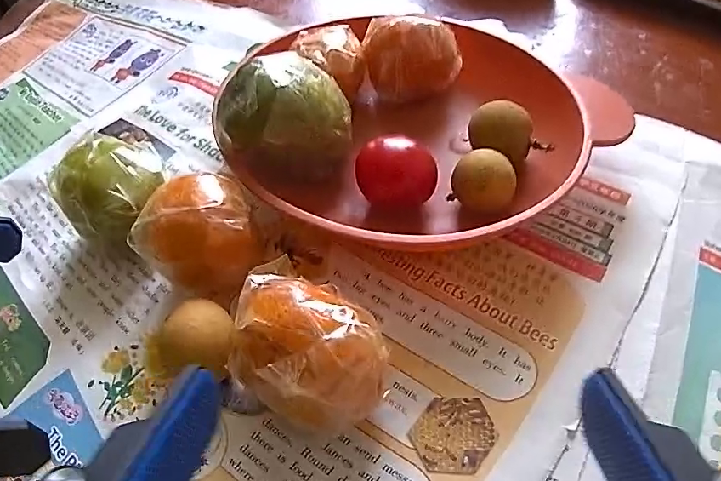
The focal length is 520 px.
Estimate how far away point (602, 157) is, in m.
0.206
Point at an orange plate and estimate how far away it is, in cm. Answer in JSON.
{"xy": [496, 69], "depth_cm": 22.6}
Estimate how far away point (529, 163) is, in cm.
19.5
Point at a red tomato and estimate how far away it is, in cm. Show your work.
Pixel: (393, 169)
Edge pixels: (354, 171), (437, 171)
Apparent size = 437 − 354 = 83 px
Physical size ≈ 2.9 cm
Distance from the camera = focal length × physical size ÷ apparent size = 520 × 2.9 ÷ 83 = 18.2 cm
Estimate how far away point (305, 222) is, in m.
0.159
